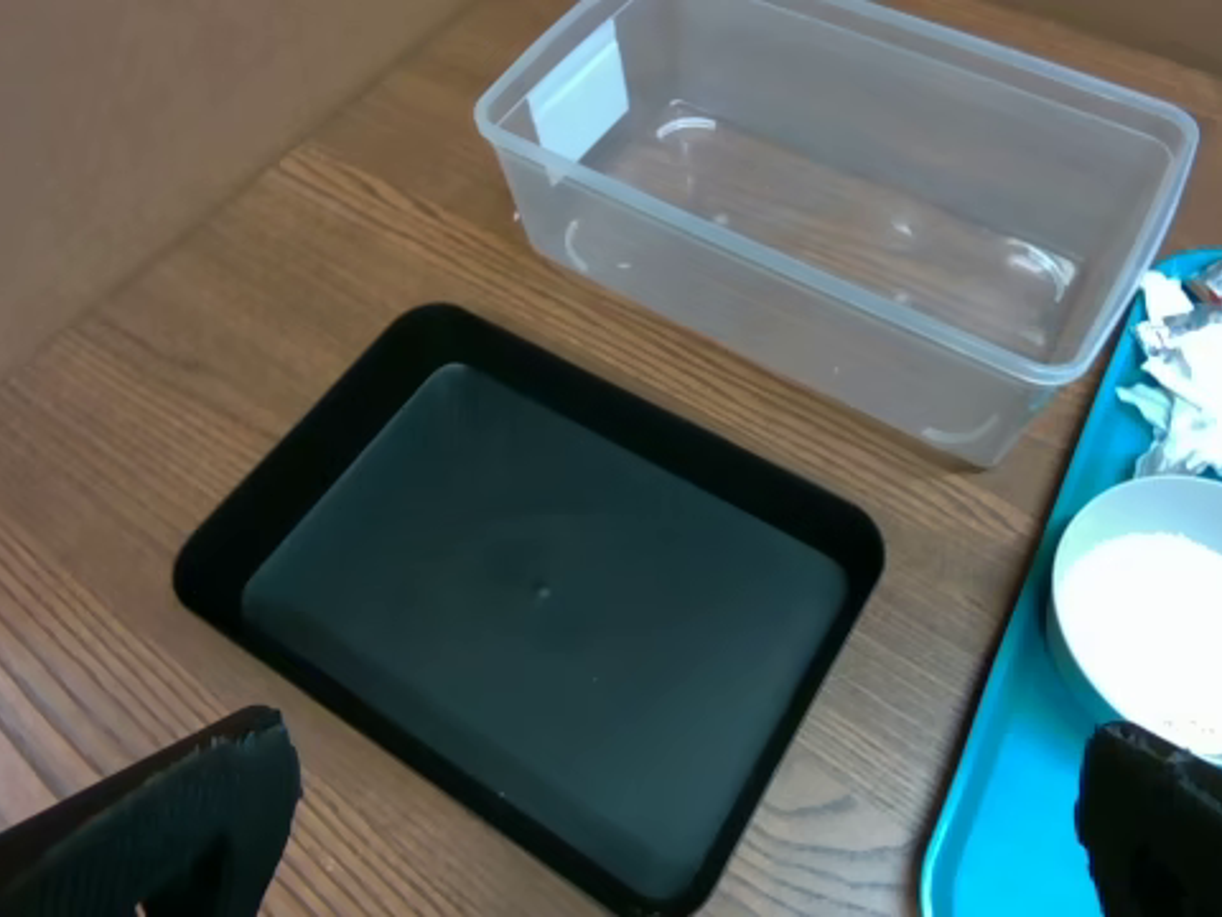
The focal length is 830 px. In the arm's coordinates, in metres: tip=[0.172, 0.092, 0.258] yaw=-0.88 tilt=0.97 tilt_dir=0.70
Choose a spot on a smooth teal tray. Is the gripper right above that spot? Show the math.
Smooth teal tray: pixel (1006, 867)
Where the gripper would land: (693, 878)
Error right in the picture ~ 0.125 m
Error up in the picture ~ 0.005 m
Picture right, in the arm's axes = (cos(yaw), sin(yaw)) = (cos(-0.88), sin(-0.88)) = (0.637, -0.771)
Picture up, in the arm's axes = (-sin(yaw), cos(yaw)) = (0.771, 0.637)
Move = error right * picture right + error up * picture up = 0.125 * (0.637, -0.771) + 0.005 * (0.771, 0.637) = (0.083, -0.093) m
Target = tip + move = (0.172, 0.092) + (0.083, -0.093) = (0.255, -0.001) m
Length of the move = sqrt(0.083**2 + (-0.093)**2) = 0.125 m
Lined up (within 0.02 m)? 0.125 >= 0.02, so no
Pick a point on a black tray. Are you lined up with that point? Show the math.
Black tray: pixel (553, 587)
Where the gripper would land: (693, 878)
Error right in the picture ~ -0.067 m
Error up in the picture ~ 0.123 m
Picture right, in the arm's axes = (cos(yaw), sin(yaw)) = (cos(-0.88), sin(-0.88)) = (0.637, -0.771)
Picture up, in the arm's axes = (-sin(yaw), cos(yaw)) = (0.771, 0.637)
Move = error right * picture right + error up * picture up = -0.067 * (0.637, -0.771) + 0.123 * (0.771, 0.637) = (0.052, 0.130) m
Target = tip + move = (0.172, 0.092) + (0.052, 0.130) = (0.224, 0.222) m
Length of the move = sqrt(0.052**2 + 0.130**2) = 0.140 m
Lined up (within 0.02 m)? 0.140 >= 0.02, so no
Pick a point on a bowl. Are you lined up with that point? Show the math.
Bowl: pixel (1192, 508)
Where the gripper would land: (693, 878)
Error right in the picture ~ 0.218 m
Error up in the picture ~ 0.144 m
Picture right, in the arm's axes = (cos(yaw), sin(yaw)) = (cos(-0.88), sin(-0.88)) = (0.637, -0.771)
Picture up, in the arm's axes = (-sin(yaw), cos(yaw)) = (0.771, 0.637)
Move = error right * picture right + error up * picture up = 0.218 * (0.637, -0.771) + 0.144 * (0.771, 0.637) = (0.250, -0.076) m
Target = tip + move = (0.172, 0.092) + (0.250, -0.076) = (0.422, 0.016) m
Length of the move = sqrt(0.250**2 + (-0.076)**2) = 0.261 m
Lined up (within 0.02 m)? 0.261 >= 0.02, so no
